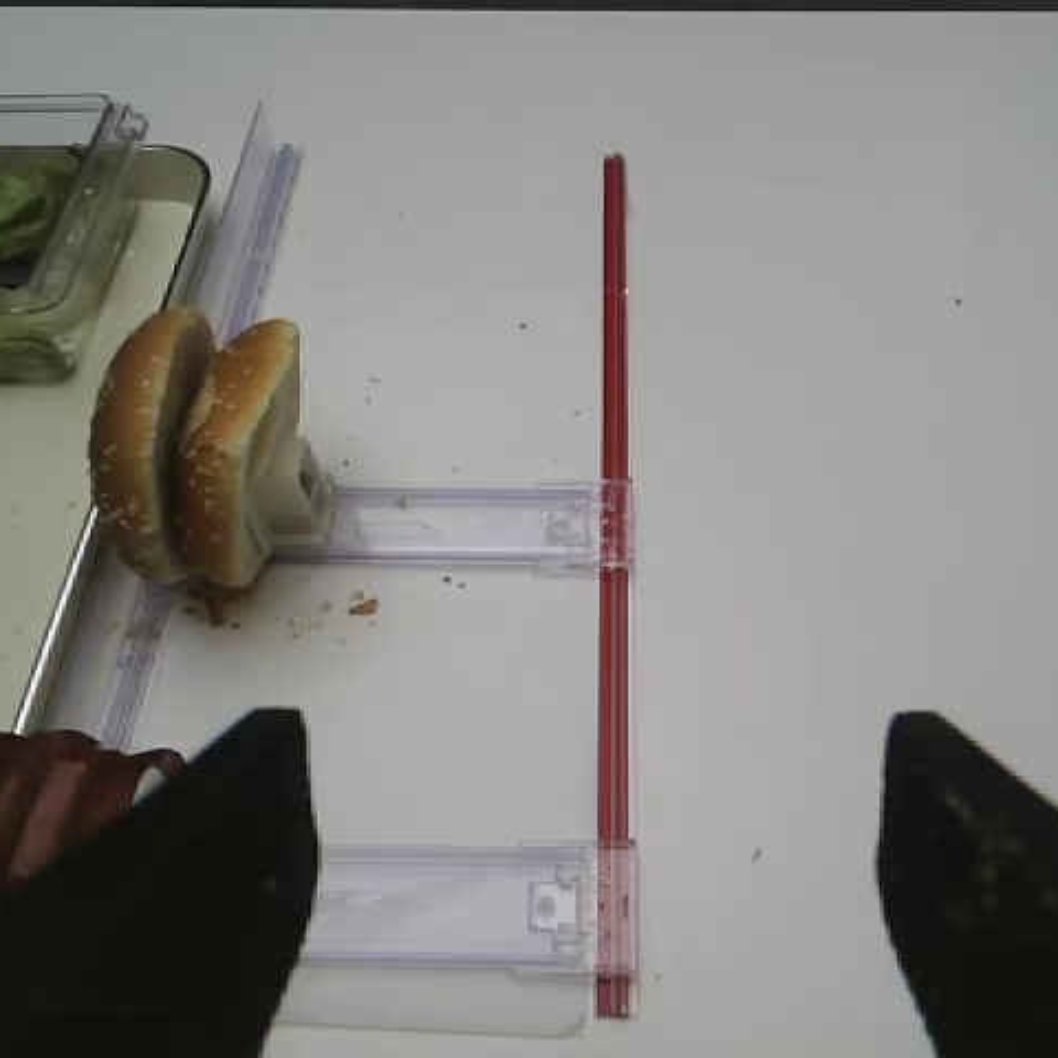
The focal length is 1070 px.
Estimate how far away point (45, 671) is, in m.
0.358
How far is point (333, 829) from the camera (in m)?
0.340
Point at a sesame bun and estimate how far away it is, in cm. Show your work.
Pixel: (148, 386)
Opposite edges: (131, 568), (162, 314)
Size in the image = sqrt((162 - 131)^2 + (568 - 314)^2) = 256 px
Physical size ≈ 8.1 cm
Distance = focal length * physical size / size in the image = 1070 * 8.1 / 256 = 33.9 cm
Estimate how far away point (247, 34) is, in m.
0.610
